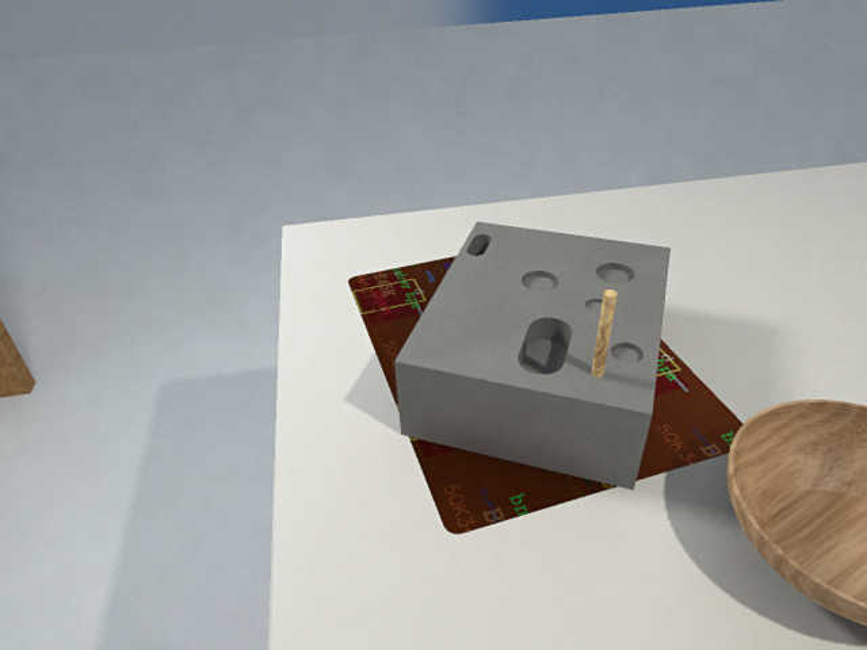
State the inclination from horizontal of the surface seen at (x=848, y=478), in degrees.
37 degrees.
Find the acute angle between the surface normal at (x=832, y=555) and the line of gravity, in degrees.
0 degrees.
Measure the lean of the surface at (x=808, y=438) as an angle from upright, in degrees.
36 degrees.
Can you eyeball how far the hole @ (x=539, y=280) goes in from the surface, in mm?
6 millimetres.
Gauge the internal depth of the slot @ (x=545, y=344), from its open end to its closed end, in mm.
21 millimetres.
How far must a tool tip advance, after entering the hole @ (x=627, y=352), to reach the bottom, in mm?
5 millimetres.
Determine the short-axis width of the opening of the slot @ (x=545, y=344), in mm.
31 millimetres.
